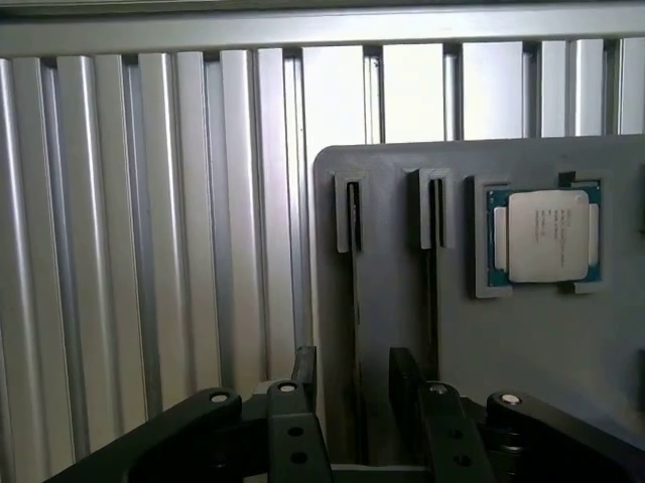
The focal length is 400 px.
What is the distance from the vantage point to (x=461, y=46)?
0.643ft

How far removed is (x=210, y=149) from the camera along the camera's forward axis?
0.653ft

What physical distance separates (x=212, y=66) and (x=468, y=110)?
130 mm

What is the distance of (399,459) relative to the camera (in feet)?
0.66

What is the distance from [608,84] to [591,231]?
8.0 centimetres

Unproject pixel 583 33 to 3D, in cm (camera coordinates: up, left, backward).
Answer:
(10.6, -13.0, -19.5)

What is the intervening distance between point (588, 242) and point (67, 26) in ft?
0.89

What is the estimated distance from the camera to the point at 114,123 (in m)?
0.20

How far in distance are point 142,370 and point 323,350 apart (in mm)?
94

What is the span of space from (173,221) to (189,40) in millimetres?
90

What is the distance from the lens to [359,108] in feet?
0.65

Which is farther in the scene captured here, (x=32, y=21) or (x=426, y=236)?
(x=32, y=21)

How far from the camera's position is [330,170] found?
0.19 meters

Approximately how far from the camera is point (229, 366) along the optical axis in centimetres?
20.5

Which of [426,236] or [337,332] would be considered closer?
[426,236]

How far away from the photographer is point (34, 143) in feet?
0.65

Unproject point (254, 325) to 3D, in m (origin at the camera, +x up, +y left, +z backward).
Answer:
(-0.041, 0.034, -0.204)

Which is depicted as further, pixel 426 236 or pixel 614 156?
pixel 614 156

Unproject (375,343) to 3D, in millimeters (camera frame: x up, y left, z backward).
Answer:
(-49, -27, -197)

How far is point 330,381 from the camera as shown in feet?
0.66
